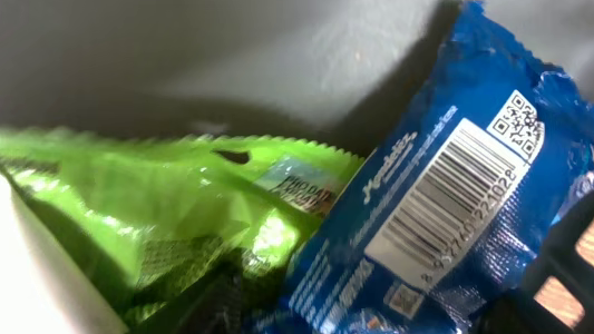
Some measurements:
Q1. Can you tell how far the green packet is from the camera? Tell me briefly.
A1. I'd say 80 millimetres.

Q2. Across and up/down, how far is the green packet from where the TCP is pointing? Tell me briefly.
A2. Shift it 42 millimetres left and 26 millimetres up.

